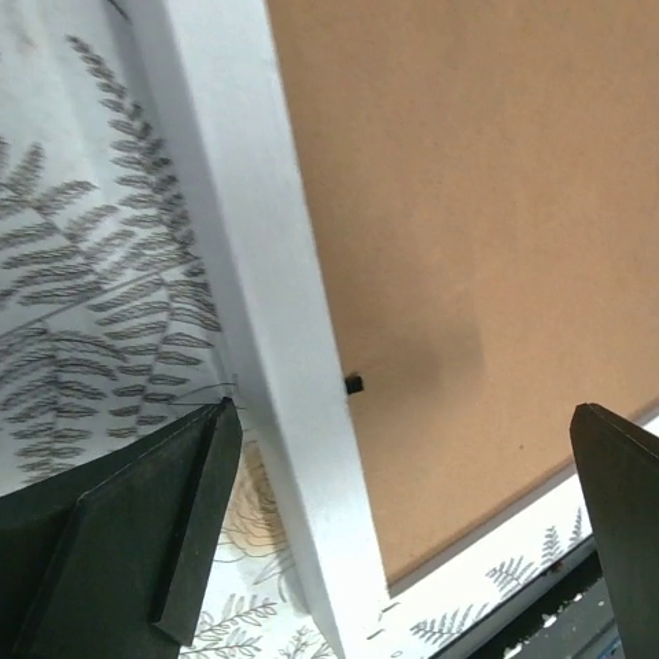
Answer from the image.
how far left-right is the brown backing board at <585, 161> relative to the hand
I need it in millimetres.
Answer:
Right by 60 millimetres.
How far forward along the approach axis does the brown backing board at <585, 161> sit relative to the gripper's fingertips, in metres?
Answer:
0.091 metres.
